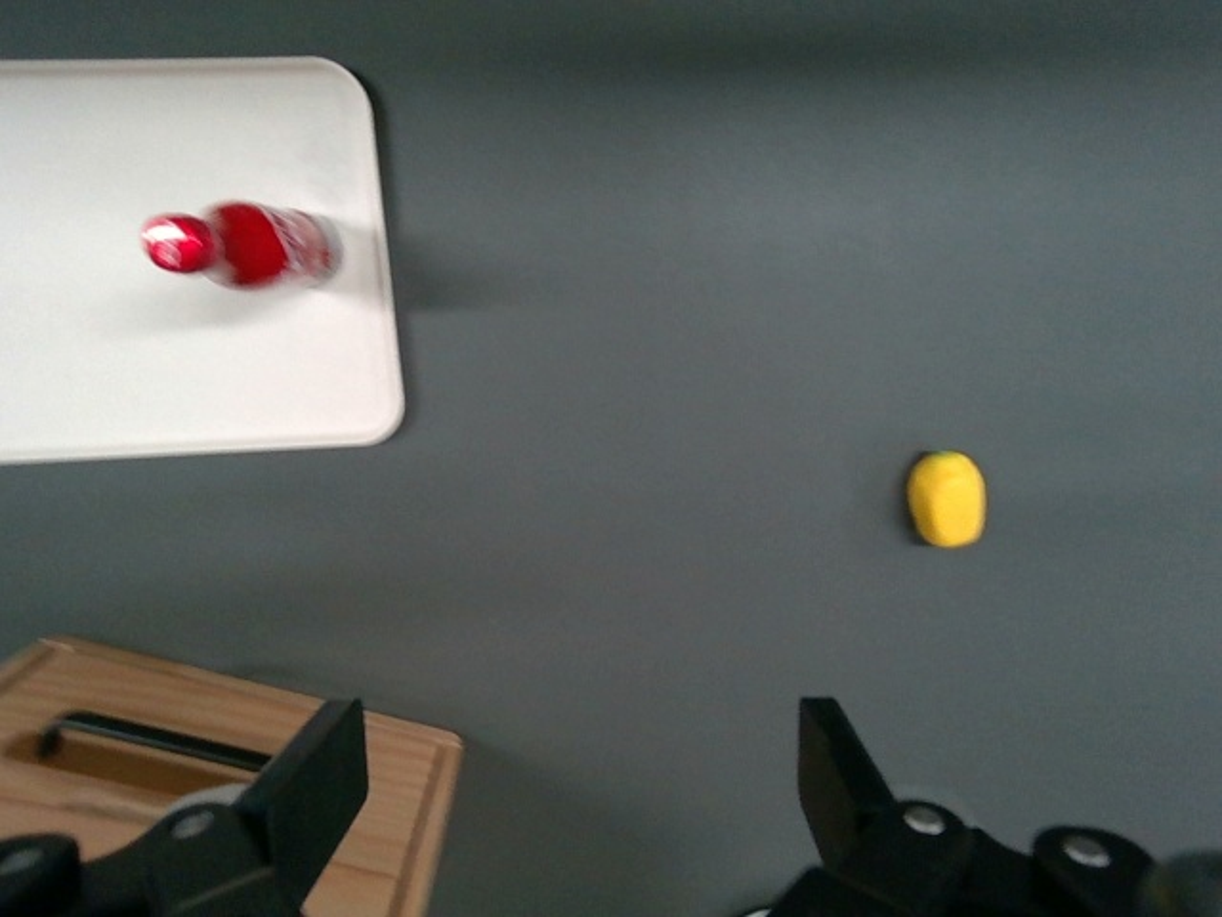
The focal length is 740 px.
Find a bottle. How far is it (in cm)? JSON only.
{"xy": [249, 247], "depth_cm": 39.4}
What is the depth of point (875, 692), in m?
0.663
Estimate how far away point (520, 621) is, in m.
0.615
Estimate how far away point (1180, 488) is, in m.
0.637
